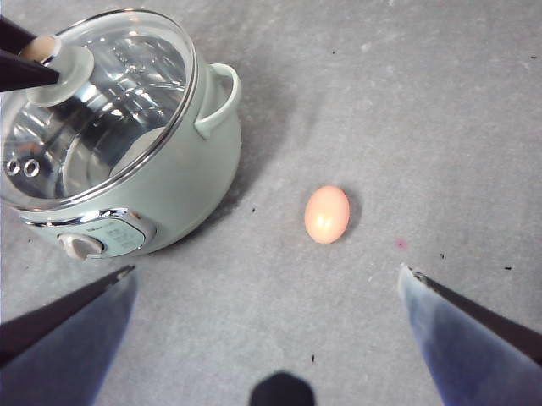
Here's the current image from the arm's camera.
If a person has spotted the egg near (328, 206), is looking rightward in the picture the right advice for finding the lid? no
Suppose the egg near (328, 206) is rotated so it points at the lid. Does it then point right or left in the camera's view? left
